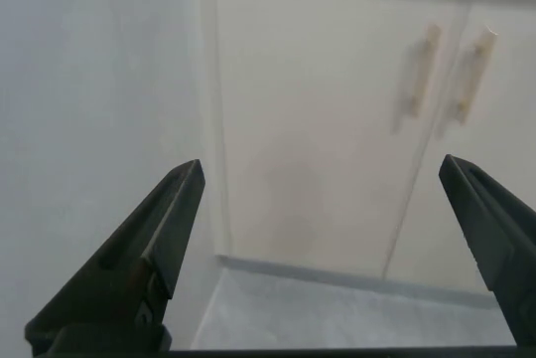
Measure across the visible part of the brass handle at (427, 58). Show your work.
Physical size ≈ 14.6 cm
Edge pixels: (415, 115), (435, 25)
Apparent size = √((435 - 415)² + (115 - 25)²) = 92 px
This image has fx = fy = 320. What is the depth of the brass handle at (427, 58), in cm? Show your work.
Distance from the camera = focal length · physical size / apparent size = 320 · 14.6 / 92 = 50.8 cm
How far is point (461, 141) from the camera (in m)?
0.598
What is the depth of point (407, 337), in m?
0.814
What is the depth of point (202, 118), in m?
0.607
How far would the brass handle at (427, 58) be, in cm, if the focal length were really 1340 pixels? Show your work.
Distance from the camera = focal length · physical size / apparent size = 1340 · 14.6 / 92 = 212.7 cm
